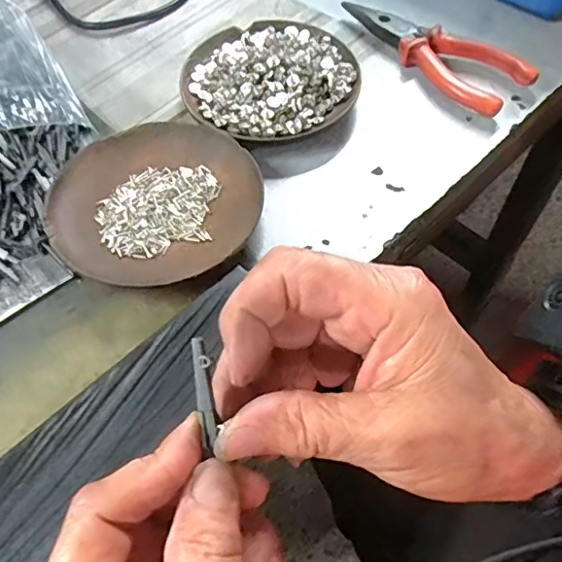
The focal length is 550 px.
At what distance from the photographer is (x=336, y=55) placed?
1.208ft

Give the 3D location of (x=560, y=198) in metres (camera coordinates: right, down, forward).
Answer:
(0.585, -0.172, 1.154)

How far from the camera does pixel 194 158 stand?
0.33 meters

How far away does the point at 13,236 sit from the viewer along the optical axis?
0.30 meters

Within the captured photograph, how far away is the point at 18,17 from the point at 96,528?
0.34 meters

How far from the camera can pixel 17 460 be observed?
233 mm

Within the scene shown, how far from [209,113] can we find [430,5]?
209mm

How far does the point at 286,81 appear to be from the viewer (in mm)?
345

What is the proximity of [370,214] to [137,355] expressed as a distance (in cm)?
15.0

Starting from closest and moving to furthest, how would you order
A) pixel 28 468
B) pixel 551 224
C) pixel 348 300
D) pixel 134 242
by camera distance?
pixel 348 300, pixel 28 468, pixel 134 242, pixel 551 224

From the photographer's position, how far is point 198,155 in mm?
327

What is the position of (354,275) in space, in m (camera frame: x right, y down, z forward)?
(0.022, -0.002, 0.168)

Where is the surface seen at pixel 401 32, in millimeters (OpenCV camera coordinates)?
(83, -172, 383)

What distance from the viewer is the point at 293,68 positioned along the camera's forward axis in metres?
0.35

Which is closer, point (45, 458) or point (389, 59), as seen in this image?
point (45, 458)

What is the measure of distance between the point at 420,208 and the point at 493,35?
18.2 cm

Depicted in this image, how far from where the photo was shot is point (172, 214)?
0.30m

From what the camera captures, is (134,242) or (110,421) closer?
(110,421)

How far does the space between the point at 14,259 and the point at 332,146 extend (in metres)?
0.19

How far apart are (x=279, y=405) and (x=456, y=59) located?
12.16 inches

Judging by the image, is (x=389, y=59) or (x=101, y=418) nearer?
(x=101, y=418)

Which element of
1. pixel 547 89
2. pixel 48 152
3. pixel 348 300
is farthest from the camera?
pixel 547 89

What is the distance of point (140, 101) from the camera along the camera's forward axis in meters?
0.37
